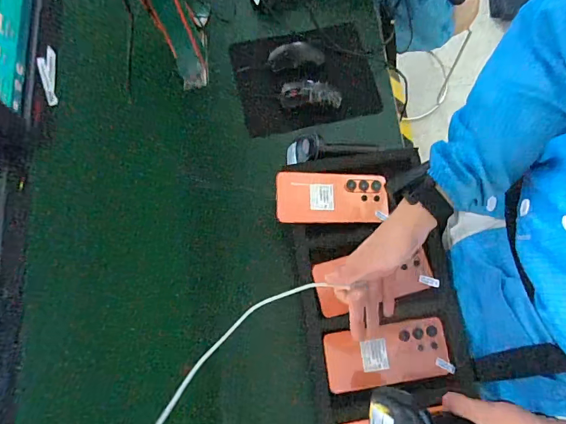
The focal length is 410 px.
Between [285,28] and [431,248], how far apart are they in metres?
0.53

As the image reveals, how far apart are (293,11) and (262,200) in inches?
15.61

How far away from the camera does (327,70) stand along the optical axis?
785 millimetres

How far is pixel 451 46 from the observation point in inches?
56.35

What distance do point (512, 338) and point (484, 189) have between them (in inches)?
7.45

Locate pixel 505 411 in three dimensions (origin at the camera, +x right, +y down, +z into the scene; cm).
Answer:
(23.0, 20.7, 40.8)

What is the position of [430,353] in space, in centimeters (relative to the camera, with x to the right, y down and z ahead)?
(21.0, 20.1, 57.2)

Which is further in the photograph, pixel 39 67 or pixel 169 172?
pixel 169 172

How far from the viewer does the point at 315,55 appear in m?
0.79

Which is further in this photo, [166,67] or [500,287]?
[166,67]

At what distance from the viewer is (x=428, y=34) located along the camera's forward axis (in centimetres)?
112.1

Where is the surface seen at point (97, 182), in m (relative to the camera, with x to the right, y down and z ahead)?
(-0.298, -0.049, 0.710)

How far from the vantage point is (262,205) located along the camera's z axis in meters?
0.82

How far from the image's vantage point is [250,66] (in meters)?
0.79

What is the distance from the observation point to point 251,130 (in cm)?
80.2

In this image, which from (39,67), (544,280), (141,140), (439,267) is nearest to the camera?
(39,67)

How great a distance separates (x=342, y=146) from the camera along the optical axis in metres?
0.70

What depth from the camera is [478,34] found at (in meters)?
1.58

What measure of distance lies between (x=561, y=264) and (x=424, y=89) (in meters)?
1.36

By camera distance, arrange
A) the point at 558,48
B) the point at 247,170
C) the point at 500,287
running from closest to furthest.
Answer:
the point at 558,48 → the point at 500,287 → the point at 247,170

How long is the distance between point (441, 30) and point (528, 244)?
93.3cm

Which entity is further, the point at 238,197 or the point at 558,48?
the point at 238,197

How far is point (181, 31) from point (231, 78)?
0.11 m
